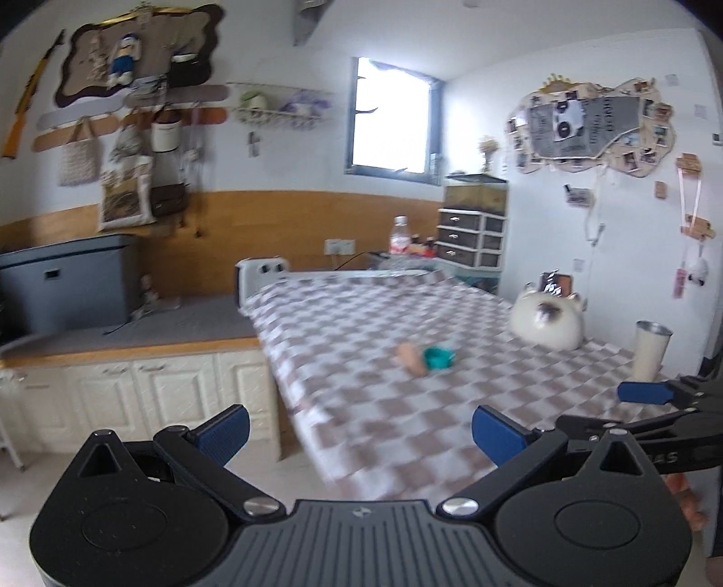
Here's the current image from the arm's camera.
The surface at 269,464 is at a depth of 123.2 centimeters.
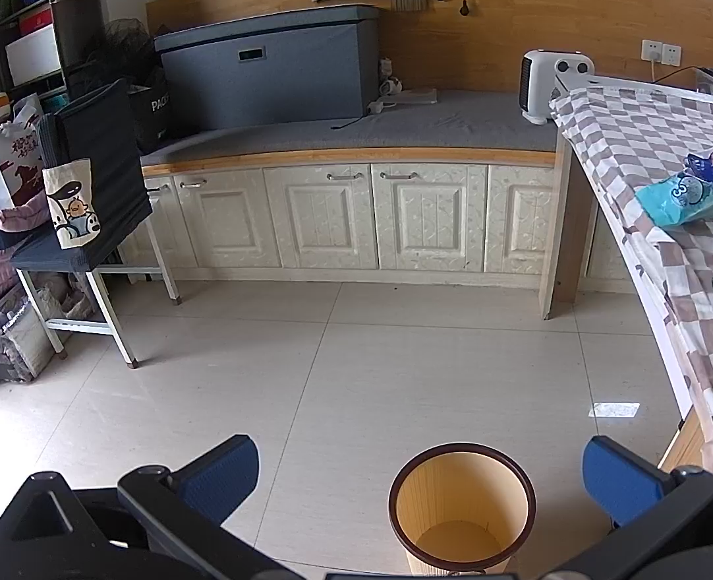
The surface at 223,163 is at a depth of 147.6 centimeters.
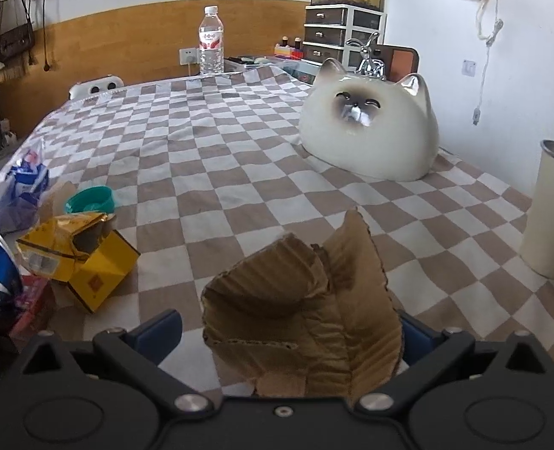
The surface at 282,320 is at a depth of 13.0 centimeters.
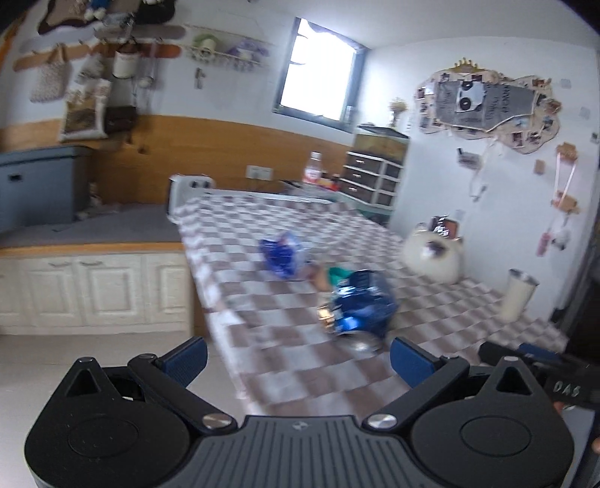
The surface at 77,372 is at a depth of 7.0 centimeters.
